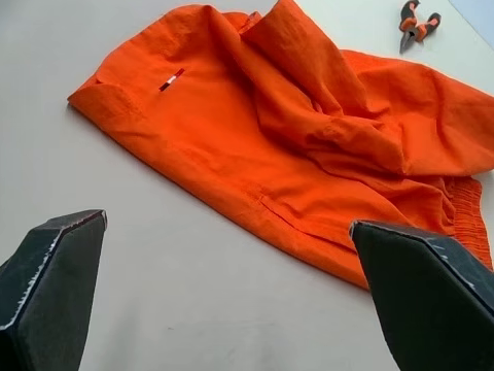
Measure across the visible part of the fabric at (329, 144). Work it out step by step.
Real size ~ 32.1 cm
Edge pixels: (123, 44), (482, 219)
Size in pixels = sqrt((482 - 123)**2 + (219 - 44)**2) = 399 px
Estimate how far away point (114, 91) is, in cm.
26.8
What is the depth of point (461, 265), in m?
0.068
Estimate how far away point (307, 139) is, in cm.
29.7
